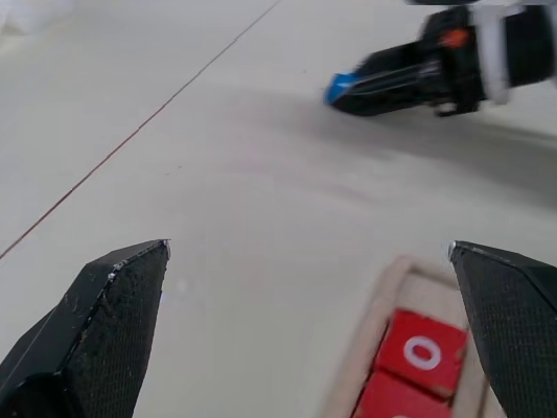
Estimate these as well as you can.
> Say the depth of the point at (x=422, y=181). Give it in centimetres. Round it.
Roughly 25 centimetres.
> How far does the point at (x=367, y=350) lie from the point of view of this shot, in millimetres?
Roughly 172 millimetres.
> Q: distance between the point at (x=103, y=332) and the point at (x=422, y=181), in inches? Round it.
Roughly 9 inches.
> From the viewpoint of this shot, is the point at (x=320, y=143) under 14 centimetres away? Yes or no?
No.
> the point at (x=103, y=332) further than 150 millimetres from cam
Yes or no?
No.
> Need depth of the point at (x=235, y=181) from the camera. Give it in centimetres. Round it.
Roughly 25 centimetres.
